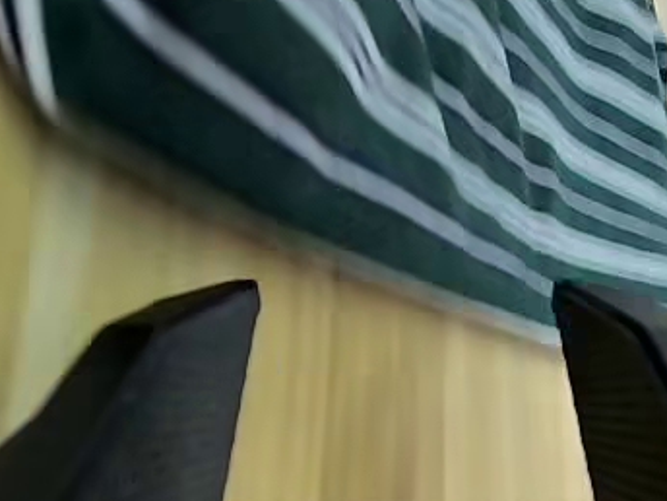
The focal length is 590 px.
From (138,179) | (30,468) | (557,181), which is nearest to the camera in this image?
(30,468)

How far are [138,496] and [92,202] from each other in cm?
6.2

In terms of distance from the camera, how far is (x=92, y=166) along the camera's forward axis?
0.364 feet

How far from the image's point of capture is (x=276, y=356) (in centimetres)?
13.7

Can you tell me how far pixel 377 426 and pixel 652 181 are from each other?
22.8 cm

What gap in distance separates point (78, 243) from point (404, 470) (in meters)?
0.110

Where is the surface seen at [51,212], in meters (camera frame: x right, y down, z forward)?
(-0.051, -0.007, 0.107)

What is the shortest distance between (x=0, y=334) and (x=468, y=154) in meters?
0.139

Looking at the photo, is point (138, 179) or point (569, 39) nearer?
point (138, 179)

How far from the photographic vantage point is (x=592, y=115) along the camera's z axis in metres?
0.271

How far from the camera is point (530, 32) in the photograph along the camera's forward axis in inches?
9.32

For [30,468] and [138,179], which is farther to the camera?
[138,179]

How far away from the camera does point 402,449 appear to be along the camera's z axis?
0.167 m

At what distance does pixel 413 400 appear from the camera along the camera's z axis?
0.173 metres

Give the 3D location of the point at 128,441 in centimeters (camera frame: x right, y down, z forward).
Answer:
(-2.2, 2.0, 6.3)

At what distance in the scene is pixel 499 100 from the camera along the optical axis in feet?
0.668

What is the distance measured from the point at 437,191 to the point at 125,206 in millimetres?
92

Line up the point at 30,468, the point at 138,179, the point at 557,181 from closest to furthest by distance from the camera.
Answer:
1. the point at 30,468
2. the point at 138,179
3. the point at 557,181

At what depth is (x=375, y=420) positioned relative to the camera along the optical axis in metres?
0.160

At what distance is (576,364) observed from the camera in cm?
9.0

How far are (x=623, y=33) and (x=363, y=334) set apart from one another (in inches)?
9.49

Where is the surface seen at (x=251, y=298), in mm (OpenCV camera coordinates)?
(-13, 8, 95)

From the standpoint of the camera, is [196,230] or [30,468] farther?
[196,230]
